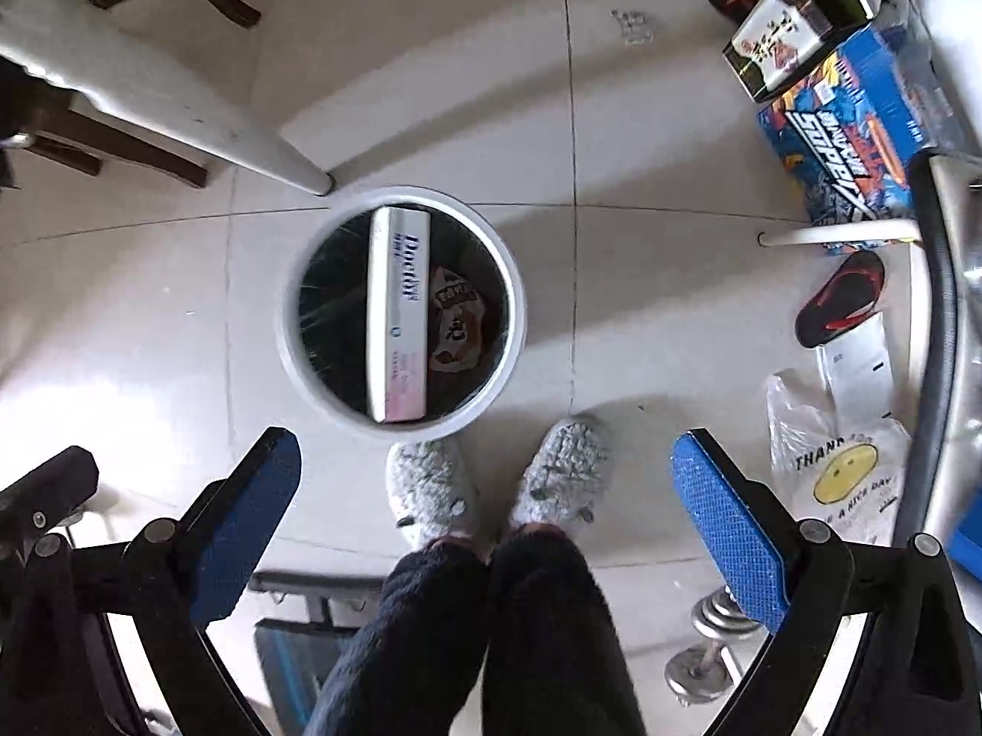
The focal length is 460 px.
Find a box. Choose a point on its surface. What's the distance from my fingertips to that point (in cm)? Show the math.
Where the fingertips would meet: at (489, 430), depth ≈ 12.9 cm
Box: at (400, 314), depth ≈ 45.0 cm
Forward = object depth - fingertip depth = 45.0 - 12.9 = 32.1 cm
Right of the fingertips ≈ -8.5 cm
Down from the fingertips ≈ -2.6 cm
Straight-line distance = √(forward² + right² + down²) = √(32.1² + (-8.5)² + (-2.6)²) = 33.3 cm
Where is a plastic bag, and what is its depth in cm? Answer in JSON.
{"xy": [832, 466], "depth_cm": 55.1}
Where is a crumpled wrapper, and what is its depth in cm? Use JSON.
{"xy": [456, 317], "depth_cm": 64.5}
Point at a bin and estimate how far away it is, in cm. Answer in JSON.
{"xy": [310, 385], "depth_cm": 44.6}
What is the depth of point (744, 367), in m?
0.667
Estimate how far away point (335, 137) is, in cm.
72.3
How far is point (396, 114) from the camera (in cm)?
71.5
